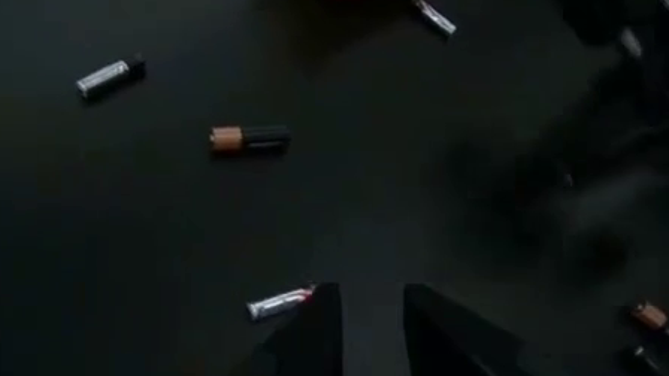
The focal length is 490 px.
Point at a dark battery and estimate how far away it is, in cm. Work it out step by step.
Pixel: (117, 75)
Edge pixels: (79, 92), (144, 62)
Size in pixels = sqrt((144 - 79)^2 + (92 - 62)^2) = 72 px
Physical size: about 4.4 cm
Distance from the camera = focal length * physical size / size in pixels = 490 * 4.4 / 72 = 29.9 cm
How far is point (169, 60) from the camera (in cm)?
31.8
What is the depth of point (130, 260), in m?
0.260
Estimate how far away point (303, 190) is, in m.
0.305
